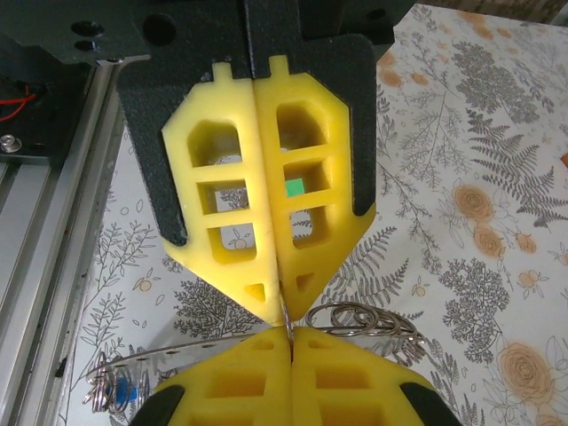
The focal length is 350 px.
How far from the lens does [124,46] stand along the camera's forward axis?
3.31 inches

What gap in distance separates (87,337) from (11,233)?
0.095 m

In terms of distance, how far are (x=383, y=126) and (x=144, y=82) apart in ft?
1.066

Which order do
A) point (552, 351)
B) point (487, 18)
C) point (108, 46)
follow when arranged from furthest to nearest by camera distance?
1. point (487, 18)
2. point (552, 351)
3. point (108, 46)

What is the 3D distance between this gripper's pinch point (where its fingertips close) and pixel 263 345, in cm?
1.5

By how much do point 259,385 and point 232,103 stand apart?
0.191 ft

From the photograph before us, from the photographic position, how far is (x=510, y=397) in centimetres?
23.9

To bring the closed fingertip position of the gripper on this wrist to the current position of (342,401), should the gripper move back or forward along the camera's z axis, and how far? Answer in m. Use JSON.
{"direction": "back", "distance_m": 0.035}

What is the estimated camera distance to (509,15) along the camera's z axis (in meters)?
0.625

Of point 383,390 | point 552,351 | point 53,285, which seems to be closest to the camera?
point 383,390

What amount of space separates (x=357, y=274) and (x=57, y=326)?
8.21 inches

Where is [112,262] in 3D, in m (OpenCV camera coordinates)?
(-0.121, 0.034, 0.239)

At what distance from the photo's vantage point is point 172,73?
0.069 m

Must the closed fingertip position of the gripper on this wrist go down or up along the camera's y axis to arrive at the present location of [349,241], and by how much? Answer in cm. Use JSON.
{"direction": "up", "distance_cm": 2.8}

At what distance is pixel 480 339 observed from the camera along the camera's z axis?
0.257m

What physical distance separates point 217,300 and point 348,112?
19.2 cm

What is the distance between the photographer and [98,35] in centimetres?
7.8

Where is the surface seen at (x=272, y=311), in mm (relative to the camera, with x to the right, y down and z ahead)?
(-4, 25, 89)

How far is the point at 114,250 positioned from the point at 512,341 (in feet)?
0.995

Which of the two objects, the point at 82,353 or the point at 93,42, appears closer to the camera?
the point at 93,42

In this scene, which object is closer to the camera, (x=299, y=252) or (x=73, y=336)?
(x=299, y=252)

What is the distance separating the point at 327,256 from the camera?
0.088 metres

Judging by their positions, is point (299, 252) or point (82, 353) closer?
point (299, 252)

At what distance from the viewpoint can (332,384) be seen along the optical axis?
0.072m

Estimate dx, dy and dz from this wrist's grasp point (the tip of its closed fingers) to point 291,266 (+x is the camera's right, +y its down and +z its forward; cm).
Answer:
(0.0, -2.2, -0.7)

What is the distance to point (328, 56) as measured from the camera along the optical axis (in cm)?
7.2

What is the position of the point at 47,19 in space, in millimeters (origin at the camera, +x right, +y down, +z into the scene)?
(-49, -39, 70)
